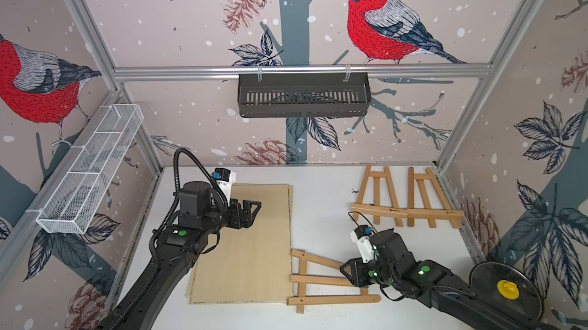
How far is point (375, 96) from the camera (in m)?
1.041
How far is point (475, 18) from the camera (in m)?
0.849
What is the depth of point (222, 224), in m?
0.695
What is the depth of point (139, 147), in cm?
114.8
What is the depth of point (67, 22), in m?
0.798
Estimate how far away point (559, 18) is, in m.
0.709
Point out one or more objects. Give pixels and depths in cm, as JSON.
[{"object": "white wire mesh basket", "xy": [73, 204], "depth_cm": 71.7}, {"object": "black hanging basket", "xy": [347, 95], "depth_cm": 95.3}]
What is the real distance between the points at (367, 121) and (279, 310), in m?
0.743
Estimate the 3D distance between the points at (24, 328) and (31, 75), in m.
0.565
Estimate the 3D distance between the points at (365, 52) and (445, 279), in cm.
70.8
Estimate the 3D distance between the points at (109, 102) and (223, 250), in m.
0.584
